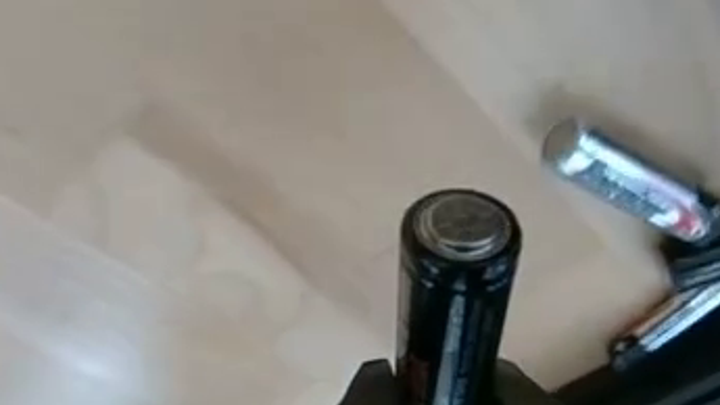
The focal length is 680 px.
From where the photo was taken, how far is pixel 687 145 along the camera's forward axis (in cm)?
15.5

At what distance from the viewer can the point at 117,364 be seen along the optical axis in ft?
0.655

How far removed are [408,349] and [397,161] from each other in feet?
0.235

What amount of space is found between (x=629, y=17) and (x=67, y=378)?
18.1 centimetres

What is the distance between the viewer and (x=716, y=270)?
0.559 ft

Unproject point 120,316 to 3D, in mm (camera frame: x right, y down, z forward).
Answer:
(-66, 32, 187)

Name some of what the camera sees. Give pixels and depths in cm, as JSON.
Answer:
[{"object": "silvery battery", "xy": [631, 182], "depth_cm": 15.0}]

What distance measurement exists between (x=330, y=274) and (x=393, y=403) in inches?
3.66

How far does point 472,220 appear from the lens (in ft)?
0.271

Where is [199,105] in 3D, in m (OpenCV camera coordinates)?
(-0.034, -0.020, 0.147)

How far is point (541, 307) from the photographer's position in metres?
0.188

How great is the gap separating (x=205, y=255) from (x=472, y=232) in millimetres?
106

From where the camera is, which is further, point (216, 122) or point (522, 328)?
point (522, 328)

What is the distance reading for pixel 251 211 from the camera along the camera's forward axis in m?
0.165

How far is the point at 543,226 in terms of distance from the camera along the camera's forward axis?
169mm

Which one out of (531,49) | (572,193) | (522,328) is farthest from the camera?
(522,328)

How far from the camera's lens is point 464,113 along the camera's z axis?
5.85 inches

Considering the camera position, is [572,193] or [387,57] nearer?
[387,57]
